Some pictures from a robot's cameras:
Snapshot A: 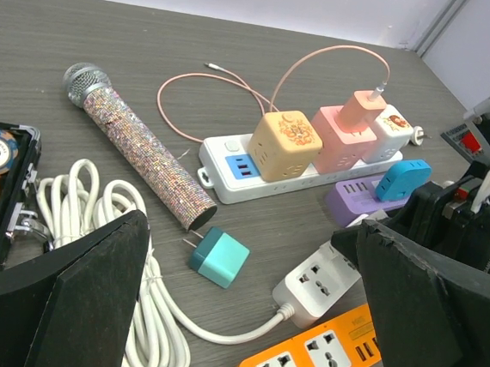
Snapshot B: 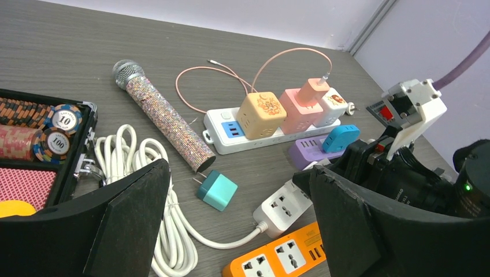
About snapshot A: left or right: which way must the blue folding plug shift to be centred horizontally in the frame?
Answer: left
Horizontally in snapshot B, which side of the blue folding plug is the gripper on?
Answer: left
